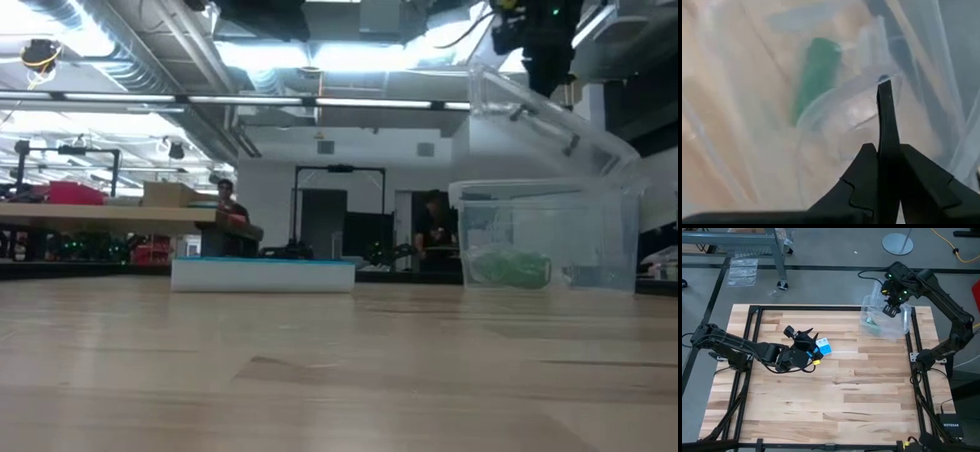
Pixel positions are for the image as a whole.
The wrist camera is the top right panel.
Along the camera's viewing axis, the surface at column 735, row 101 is 0.35 m out.
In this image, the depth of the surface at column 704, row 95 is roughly 0.35 m.
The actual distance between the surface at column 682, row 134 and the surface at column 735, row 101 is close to 0.08 m.
